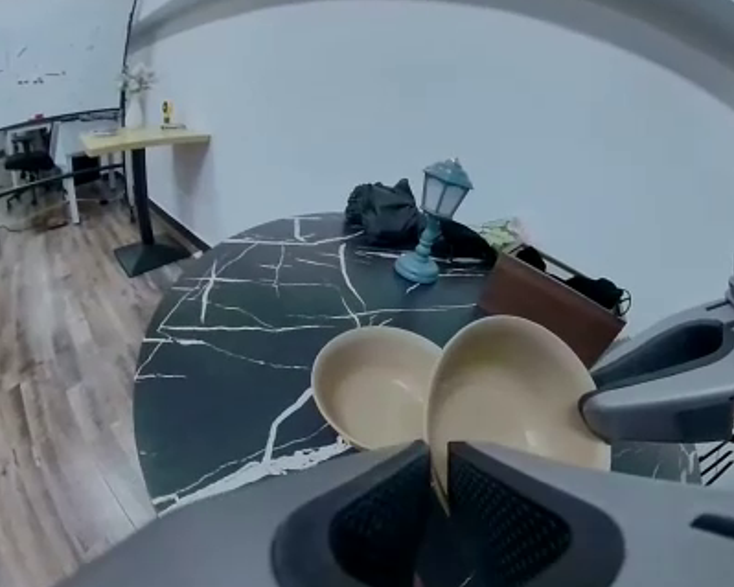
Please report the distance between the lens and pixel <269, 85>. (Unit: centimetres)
96.1

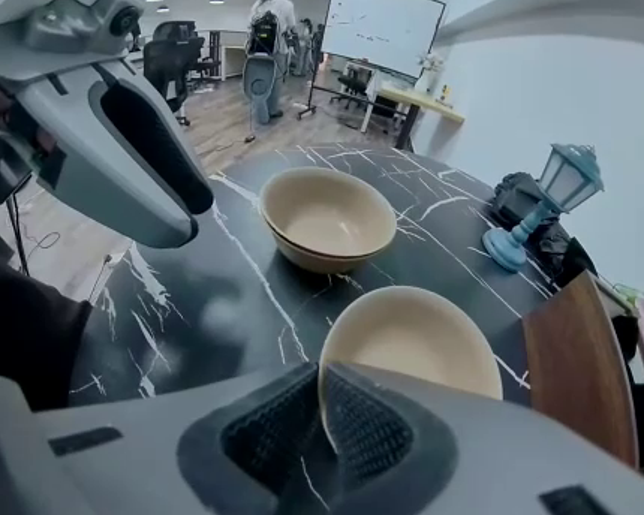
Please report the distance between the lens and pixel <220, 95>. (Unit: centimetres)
270.3

